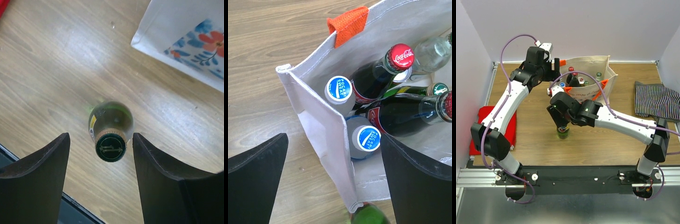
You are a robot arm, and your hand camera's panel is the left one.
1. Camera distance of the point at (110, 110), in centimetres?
Maybe 22.7 cm.
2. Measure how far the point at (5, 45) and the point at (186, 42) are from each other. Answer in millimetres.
Around 304 mm, point to point.
